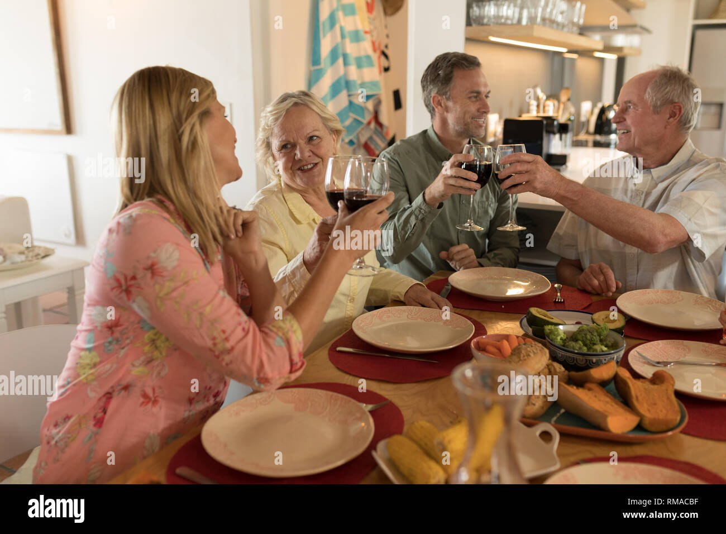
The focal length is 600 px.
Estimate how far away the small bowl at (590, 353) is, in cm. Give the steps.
Endpoints: (546, 347), (625, 345)
True span ≈ 14.8 cm
Span in pixels = sqrt((625 - 546)^2 + (347 - 345)^2) = 79 px
Depth = focal length * true span / span in pixels = 600 * 14.8 / 79 = 112.4 cm
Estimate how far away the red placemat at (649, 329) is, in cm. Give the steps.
Endpoints: (588, 305), (718, 343)
True span ≈ 32.3 cm
Span in pixels = sqrt((718 - 588)^2 + (343 - 305)^2) = 135 px
Depth = focal length * true span / span in pixels = 600 * 32.3 / 135 = 143.6 cm
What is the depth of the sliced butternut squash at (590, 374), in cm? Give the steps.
Endpoints: (568, 379), (617, 366)
True span ≈ 9.0 cm
Span in pixels = sqrt((617 - 568)^2 + (379 - 366)^2) = 51 px
Depth = focal length * true span / span in pixels = 600 * 9.0 / 51 = 105.9 cm
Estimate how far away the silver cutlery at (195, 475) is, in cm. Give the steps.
Endpoints: (175, 469), (214, 484)
True span ≈ 5.9 cm
Span in pixels = sqrt((214 - 175)^2 + (484 - 469)^2) = 42 px
Depth = focal length * true span / span in pixels = 600 * 5.9 / 42 = 84.3 cm
